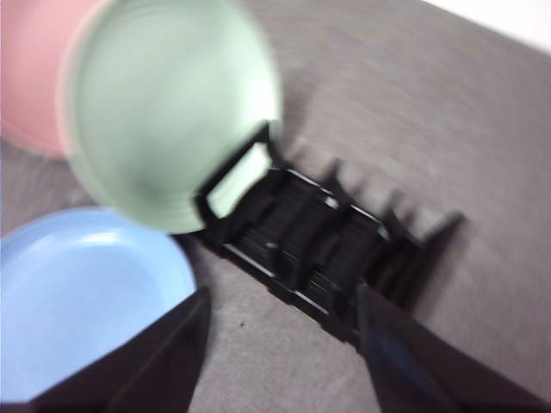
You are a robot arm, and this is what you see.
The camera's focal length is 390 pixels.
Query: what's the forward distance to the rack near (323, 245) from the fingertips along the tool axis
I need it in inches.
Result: Around 8.4 inches
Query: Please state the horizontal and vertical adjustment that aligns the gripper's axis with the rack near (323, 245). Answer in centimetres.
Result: 3.7 centimetres to the right / 9.1 centimetres down
